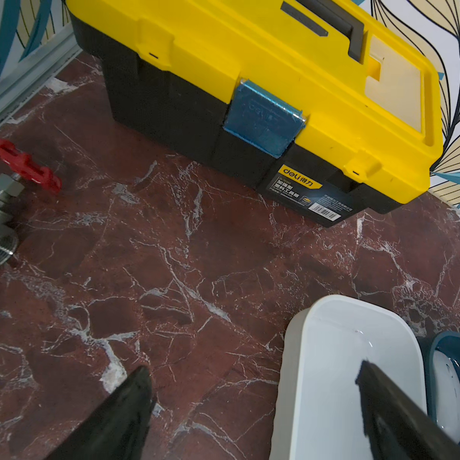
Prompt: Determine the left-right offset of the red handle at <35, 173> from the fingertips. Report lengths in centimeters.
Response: 19.7 to the left

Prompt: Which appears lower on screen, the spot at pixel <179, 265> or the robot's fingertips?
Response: the robot's fingertips

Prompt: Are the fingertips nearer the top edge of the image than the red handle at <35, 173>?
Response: no

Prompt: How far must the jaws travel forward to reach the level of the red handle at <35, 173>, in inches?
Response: 6.5

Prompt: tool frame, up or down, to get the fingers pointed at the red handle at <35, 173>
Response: up

